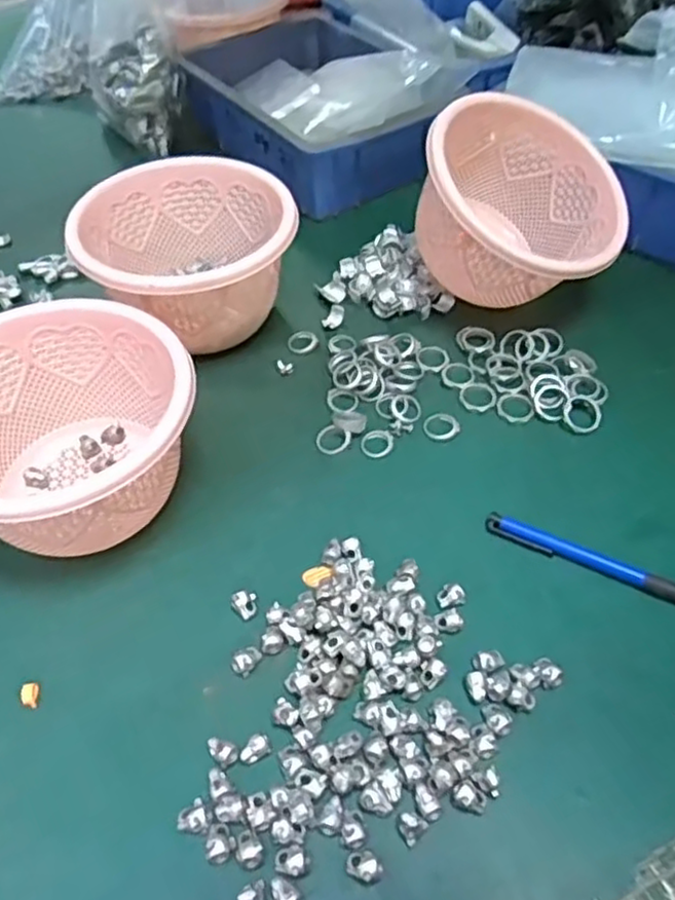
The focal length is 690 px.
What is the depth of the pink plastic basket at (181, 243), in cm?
50.2
